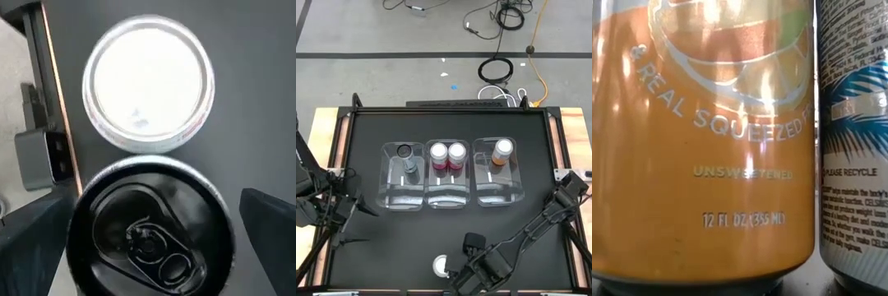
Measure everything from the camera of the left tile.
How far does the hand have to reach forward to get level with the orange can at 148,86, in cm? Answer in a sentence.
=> Moving straight along its axis, the tool tip reaches the level of the orange can at 148,86 after 3.3cm.
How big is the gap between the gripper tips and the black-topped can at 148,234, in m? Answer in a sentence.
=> The distance separating the black-topped can at 148,234 from the fingertips is 0.028m.
